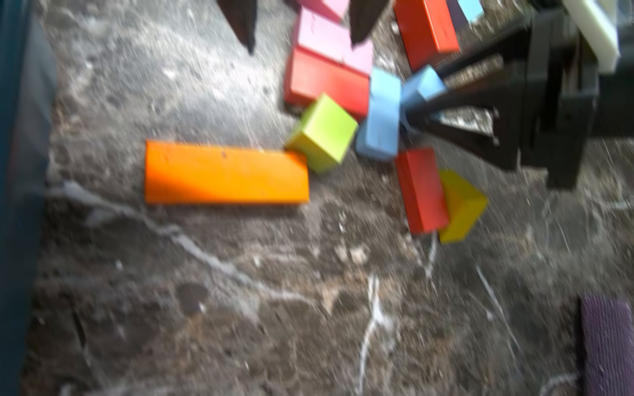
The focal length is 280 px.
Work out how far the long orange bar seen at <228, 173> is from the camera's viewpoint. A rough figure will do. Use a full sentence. The scene depth at the long orange bar seen at <228, 173> is 6 inches.
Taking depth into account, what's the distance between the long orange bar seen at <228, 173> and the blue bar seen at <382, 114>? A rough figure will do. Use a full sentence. The estimated distance from the blue bar seen at <382, 114> to the long orange bar seen at <228, 173> is 5 inches.
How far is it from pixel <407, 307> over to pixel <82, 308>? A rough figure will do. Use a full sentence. The segment joining pixel <407, 307> and pixel <82, 308> has a length of 8 inches.
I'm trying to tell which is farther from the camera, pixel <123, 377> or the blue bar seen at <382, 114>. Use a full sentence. Out of pixel <123, 377> and the blue bar seen at <382, 114>, the one further from the camera is the blue bar seen at <382, 114>.
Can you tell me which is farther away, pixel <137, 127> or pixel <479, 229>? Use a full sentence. In this photo, of pixel <137, 127> and pixel <479, 229>, the more distant one is pixel <479, 229>.
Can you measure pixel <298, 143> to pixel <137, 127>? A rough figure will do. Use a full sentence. Pixel <137, 127> lies at a distance from pixel <298, 143> of about 4 inches.
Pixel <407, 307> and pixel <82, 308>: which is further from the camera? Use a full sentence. Between pixel <407, 307> and pixel <82, 308>, the more distant from the lens is pixel <407, 307>.
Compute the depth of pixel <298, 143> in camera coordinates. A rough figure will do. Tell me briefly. Pixel <298, 143> has a depth from the camera of 7 inches.
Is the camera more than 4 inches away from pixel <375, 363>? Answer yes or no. Yes
